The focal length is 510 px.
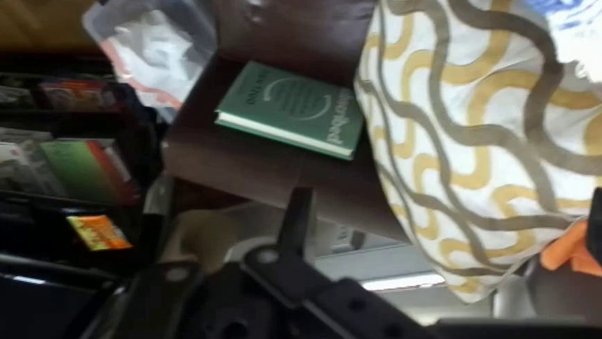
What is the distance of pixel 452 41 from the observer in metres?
0.524

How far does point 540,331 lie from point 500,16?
1.537 feet

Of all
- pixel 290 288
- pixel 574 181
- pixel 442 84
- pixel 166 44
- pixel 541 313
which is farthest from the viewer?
pixel 166 44

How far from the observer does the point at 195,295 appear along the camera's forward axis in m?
0.105

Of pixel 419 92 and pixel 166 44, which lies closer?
pixel 419 92

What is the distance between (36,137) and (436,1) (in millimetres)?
1359

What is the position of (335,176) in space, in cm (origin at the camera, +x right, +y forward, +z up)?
(5.8, 84.0, -1.1)

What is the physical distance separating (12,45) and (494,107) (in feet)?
6.053

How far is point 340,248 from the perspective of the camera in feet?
4.699

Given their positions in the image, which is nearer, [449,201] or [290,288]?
[290,288]

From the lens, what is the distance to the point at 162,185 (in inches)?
61.07

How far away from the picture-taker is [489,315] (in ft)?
3.322

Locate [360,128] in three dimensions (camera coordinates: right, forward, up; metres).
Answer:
(0.103, 0.867, 0.072)

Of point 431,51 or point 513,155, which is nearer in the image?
point 513,155

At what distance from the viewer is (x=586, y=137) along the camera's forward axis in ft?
1.395

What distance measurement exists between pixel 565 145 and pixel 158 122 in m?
1.437

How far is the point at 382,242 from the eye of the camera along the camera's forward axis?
1.355 m

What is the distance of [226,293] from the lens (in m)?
0.115

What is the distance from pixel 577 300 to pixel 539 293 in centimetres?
7.9

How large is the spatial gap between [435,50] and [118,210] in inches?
41.40

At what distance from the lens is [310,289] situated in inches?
3.86

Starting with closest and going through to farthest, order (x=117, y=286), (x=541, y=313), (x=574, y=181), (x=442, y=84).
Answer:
(x=574, y=181) < (x=442, y=84) < (x=541, y=313) < (x=117, y=286)

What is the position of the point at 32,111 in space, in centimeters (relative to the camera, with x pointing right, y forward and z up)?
(-84.9, 171.1, 18.8)
